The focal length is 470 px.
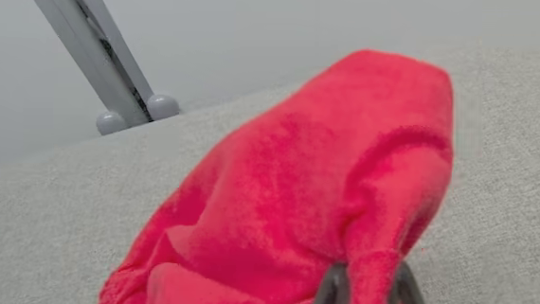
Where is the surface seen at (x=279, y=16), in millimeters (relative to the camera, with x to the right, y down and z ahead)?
(14, -178, 649)

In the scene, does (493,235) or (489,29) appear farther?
(489,29)

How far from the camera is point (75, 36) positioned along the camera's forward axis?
643 millimetres

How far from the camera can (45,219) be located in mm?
319

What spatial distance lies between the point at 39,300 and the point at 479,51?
13.40 inches

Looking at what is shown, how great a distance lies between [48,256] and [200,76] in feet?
1.450

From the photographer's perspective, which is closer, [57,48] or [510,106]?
[510,106]

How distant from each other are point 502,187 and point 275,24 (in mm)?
475

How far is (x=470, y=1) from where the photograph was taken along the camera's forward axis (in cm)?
65.1

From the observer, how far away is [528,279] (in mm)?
191

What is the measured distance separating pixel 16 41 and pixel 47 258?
43.4 cm

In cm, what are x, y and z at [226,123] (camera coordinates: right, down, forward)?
(-3.0, -2.0, 35.7)

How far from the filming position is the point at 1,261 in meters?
0.297

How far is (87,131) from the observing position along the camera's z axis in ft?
2.366

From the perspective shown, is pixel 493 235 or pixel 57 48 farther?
pixel 57 48

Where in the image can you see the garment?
[284,233]

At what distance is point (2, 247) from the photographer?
307mm

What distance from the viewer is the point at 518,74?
1.058ft
